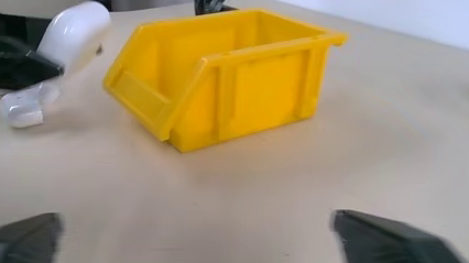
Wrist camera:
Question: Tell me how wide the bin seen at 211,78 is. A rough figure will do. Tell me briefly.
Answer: The bin seen at 211,78: about 8 in.

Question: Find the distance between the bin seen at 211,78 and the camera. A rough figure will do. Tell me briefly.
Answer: I'd estimate 13 in.

